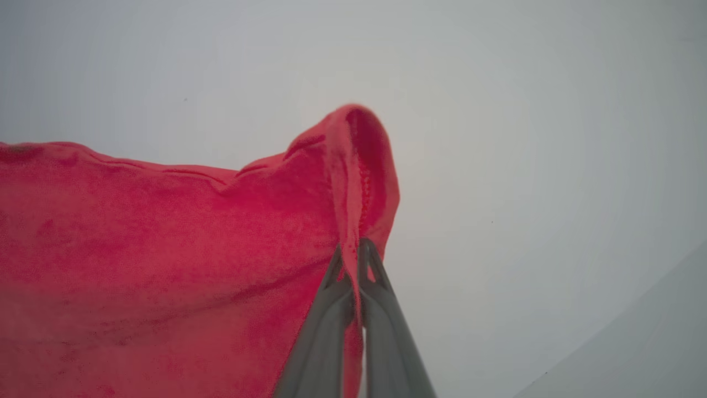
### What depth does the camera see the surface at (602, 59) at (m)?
Approximately 0.276 metres.

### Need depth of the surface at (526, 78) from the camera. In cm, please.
Approximately 28.4 centimetres.

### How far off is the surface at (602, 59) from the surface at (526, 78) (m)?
Approximately 0.083 metres.

